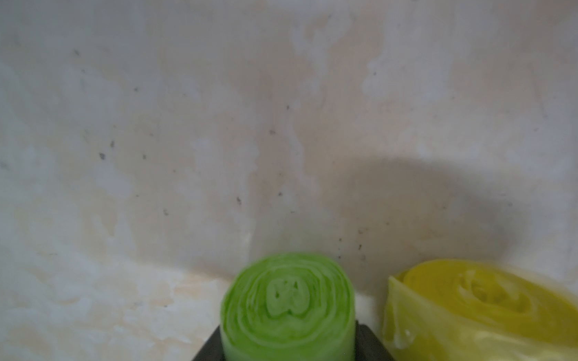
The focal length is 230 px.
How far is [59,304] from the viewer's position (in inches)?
4.80

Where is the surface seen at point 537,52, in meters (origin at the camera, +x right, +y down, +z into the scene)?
(0.073, -0.035, 0.072)

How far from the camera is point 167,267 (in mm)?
108

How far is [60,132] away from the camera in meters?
0.093

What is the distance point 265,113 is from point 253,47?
0.063ft

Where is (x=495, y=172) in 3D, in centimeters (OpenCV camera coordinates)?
(7.2, -0.3, 8.2)

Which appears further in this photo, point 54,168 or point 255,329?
point 54,168

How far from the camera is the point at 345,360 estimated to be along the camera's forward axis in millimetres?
67

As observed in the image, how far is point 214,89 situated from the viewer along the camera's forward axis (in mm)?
83

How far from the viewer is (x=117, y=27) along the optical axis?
8.0 cm

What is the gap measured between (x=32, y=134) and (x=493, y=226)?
7.26 inches

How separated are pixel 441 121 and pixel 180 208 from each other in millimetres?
103

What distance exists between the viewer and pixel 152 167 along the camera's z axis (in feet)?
0.307

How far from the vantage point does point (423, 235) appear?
91 mm

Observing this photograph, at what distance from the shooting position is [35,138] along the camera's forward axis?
0.094 m

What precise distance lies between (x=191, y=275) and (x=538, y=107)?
0.145m

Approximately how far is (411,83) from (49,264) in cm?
18.0

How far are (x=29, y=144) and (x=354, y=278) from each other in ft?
0.482

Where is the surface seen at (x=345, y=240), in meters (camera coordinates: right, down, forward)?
(0.024, 0.024, 0.095)

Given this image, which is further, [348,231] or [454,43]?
[348,231]

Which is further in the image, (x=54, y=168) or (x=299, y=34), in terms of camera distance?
(x=54, y=168)
